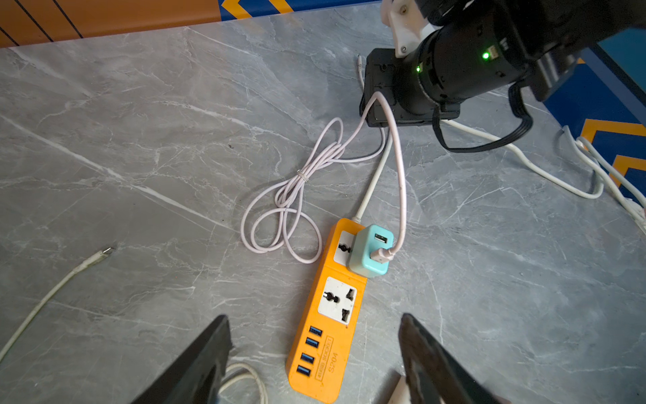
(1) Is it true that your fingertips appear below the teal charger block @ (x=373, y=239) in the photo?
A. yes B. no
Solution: A
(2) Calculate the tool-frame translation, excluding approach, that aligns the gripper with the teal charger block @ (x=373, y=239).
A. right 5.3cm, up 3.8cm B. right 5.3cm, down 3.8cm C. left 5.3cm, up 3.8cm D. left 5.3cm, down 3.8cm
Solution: B
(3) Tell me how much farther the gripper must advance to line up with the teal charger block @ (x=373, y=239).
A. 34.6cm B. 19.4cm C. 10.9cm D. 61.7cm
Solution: C
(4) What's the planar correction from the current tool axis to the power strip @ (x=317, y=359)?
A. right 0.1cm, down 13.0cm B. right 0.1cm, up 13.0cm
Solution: A
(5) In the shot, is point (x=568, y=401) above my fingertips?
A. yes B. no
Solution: B
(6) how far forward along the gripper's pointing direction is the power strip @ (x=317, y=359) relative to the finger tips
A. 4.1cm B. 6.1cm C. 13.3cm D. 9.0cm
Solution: B
